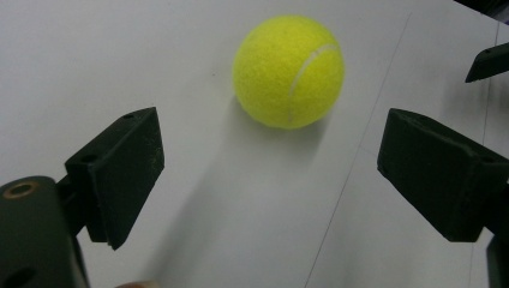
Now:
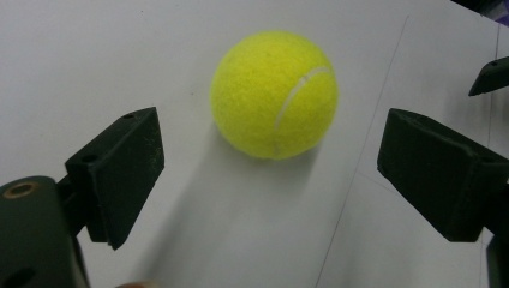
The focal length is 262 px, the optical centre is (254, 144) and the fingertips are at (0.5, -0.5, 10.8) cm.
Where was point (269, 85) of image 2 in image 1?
[285, 57]
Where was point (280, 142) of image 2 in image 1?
[293, 108]
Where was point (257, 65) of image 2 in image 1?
[275, 41]
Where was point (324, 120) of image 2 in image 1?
[332, 91]
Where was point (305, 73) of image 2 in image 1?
[316, 48]
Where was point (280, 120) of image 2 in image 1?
[294, 88]
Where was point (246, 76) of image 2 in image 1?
[266, 50]
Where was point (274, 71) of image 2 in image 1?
[290, 46]
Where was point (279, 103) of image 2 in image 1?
[293, 73]
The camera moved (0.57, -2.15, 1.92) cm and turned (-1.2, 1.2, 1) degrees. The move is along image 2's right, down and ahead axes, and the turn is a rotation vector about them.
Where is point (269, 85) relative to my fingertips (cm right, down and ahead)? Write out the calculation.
Same point in image 1: (285, 57)
Lens distortion: small
Corrected for the turn = (285, 57) rotated by (1.2, -1.2, -1) degrees = (278, 51)
Disparity in y = 51 − 85 = -34 px
Pixels from centre = 51 − 144 = -93 px
Depth = (focal length × move down − pixels from centre × move ahead) / disparity = (262 × (-2.15) − (-93) × 1.92) / (-34) = (-563.3 − (-178.56)) / (-34) = -384.74 / (-34) = 11.3 cm
Right of the camera = (x − centre x) × depth / focal length = (269 − 254) × 11.3 / 262 = 0.6 cm
Down from the camera = (y − centre y) × depth / focal length = (85 − 144) × 11.3 / 262 = -2.5 cm
From the fingertips = (right, down, depth) − fingertips = (0.6, -2.5, 11.3) − (0.5, -0.5, 10.8) = (0.1, -2.0, 0.5) cm
Would the fingertips close on that exact spot? no
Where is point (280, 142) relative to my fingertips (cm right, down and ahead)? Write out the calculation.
Same point in image 1: (293, 108)
Lens distortion: small
Corrected for the turn = (293, 108) rotated by (1.2, -1.2, -1) degrees = (287, 102)
Disparity in y = 102 − 142 = -40 px
Pixels from centre = 102 − 144 = -42 px
Depth = (focal length × move down − pixels from centre × move ahead) / disparity = (262 × (-2.15) − (-42) × 1.92) / (-40) = (-563.3 − (-80.64)) / (-40) = -482.66 / (-40) = 12.1 cm
Right of the camera = (x − centre x) × depth / focal length = (280 − 254) × 12.1 / 262 = 1.2 cm
Down from the camera = (y − centre y) × depth / focal length = (142 − 144) × 12.1 / 262 = -0.1 cm
From the fingertips = (right, down, depth) − fingertips = (1.2, -0.1, 12.1) − (0.5, -0.5, 10.8) = (0.7, 0.4, 1.3) cm
Would the fingertips close on that exact spot? maybe
